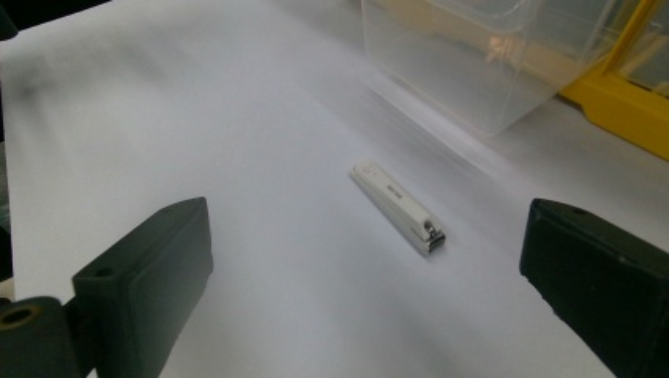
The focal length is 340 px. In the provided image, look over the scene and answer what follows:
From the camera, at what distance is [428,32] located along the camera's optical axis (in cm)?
18.0

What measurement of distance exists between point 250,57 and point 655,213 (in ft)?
0.995

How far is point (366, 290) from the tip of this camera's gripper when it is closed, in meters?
0.071

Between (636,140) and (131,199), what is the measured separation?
30.9 centimetres

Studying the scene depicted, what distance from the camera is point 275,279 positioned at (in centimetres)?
17.6

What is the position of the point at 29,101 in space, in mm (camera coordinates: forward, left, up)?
(306, 274, 78)

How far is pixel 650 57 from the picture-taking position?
7.38 inches

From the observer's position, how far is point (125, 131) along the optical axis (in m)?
0.263

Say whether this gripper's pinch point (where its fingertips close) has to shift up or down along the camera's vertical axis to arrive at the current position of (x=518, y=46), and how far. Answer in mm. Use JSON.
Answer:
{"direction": "up", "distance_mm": 66}

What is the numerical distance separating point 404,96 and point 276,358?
190mm

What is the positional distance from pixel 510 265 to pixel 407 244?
0.050 metres

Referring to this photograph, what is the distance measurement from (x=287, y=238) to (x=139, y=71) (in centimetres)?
23.9

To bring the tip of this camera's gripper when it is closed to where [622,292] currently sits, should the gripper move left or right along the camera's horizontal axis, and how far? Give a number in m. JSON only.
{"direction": "right", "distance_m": 0.047}

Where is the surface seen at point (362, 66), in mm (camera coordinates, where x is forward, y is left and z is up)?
(279, -23, 99)

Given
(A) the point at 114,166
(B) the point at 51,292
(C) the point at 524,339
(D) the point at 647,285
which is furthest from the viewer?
(A) the point at 114,166

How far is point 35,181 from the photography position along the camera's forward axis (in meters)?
0.241

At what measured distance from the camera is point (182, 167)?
232mm

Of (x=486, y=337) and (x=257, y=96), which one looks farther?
(x=257, y=96)

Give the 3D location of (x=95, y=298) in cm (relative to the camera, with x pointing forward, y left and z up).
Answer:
(5.7, 4.0, -1.8)

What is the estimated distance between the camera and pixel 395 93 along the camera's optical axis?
254 millimetres

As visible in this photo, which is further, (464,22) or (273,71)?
(273,71)

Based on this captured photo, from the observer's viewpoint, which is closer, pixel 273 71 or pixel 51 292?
pixel 51 292

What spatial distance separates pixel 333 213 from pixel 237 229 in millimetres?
56

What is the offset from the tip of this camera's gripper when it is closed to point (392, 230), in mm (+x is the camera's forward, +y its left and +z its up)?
(74, -23, -16)

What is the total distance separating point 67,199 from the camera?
0.747 ft

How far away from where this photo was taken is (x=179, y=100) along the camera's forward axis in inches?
11.02

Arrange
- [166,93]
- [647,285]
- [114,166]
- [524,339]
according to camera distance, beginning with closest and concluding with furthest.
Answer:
[647,285] → [524,339] → [114,166] → [166,93]
